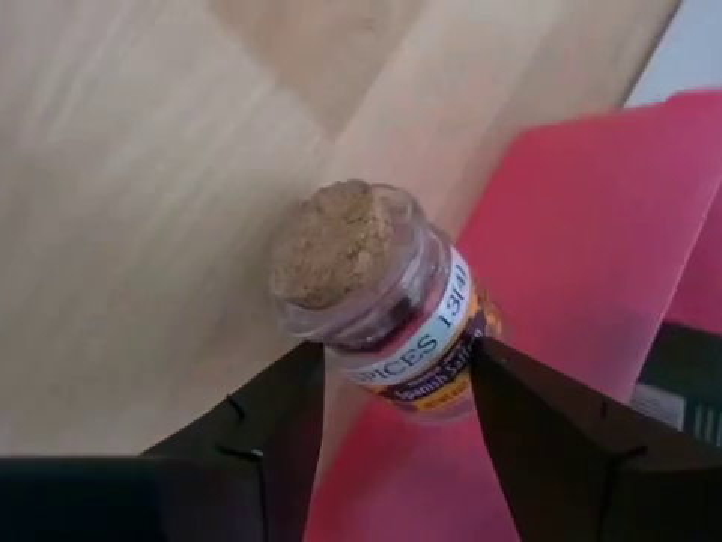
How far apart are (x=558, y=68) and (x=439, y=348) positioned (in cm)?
13.6

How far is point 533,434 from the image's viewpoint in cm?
7.7

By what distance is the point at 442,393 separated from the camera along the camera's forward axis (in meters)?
0.11

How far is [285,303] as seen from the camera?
0.10 metres

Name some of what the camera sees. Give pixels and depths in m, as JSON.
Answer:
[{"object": "red tray", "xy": [588, 258], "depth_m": 0.122}, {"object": "small spice jar", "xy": [378, 307], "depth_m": 0.094}]

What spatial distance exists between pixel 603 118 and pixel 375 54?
7.2 centimetres

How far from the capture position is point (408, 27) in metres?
0.13

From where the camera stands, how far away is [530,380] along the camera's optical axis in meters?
0.08

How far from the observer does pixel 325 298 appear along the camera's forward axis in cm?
9.6

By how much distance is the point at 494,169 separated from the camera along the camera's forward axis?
0.17 m

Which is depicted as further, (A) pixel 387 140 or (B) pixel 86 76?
(A) pixel 387 140

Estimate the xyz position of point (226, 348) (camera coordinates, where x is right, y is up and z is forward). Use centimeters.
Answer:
(-3.2, -1.9, 11.6)

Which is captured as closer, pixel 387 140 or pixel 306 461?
pixel 306 461

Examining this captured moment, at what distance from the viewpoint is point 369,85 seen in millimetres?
128

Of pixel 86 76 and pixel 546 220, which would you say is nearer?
pixel 86 76

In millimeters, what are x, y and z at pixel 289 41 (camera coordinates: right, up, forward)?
(-16, 52, 110)

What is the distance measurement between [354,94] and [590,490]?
0.10 meters
